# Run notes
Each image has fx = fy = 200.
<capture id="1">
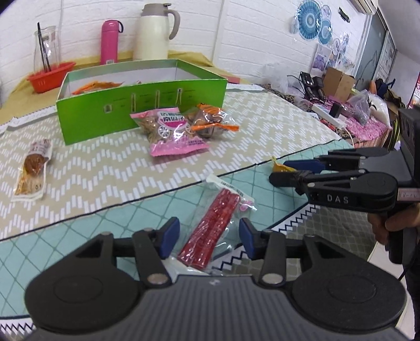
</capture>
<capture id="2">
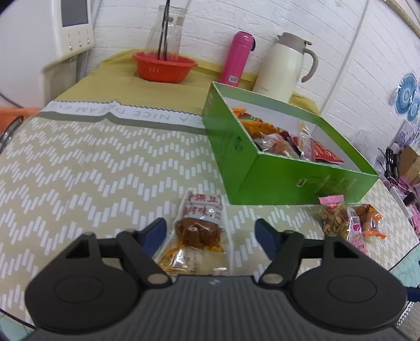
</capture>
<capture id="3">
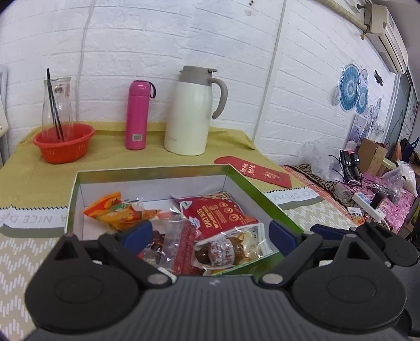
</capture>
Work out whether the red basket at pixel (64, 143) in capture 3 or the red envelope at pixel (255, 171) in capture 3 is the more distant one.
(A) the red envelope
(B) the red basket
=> (A) the red envelope
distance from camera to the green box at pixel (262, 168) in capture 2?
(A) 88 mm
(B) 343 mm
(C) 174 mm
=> (C) 174 mm
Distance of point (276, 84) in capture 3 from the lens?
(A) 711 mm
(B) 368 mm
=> (A) 711 mm
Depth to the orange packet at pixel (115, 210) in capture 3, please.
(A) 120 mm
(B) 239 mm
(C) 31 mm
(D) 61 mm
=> (B) 239 mm
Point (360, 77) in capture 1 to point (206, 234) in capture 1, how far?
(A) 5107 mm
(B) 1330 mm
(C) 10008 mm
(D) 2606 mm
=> (D) 2606 mm
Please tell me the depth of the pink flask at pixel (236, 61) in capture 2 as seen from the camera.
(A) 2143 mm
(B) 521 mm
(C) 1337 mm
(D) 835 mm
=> (B) 521 mm
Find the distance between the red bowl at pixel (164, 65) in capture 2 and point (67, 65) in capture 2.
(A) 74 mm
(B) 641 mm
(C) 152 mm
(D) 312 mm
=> (D) 312 mm
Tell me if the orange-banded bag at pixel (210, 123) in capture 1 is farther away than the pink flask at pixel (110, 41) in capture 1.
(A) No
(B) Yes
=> (A) No
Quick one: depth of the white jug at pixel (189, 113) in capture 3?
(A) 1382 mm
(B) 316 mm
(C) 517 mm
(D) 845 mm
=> (C) 517 mm
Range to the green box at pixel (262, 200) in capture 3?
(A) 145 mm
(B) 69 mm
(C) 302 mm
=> (C) 302 mm
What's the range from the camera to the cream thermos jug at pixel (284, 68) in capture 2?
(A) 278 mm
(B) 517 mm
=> (B) 517 mm
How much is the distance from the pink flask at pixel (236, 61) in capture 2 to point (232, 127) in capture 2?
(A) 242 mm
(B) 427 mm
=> (B) 427 mm
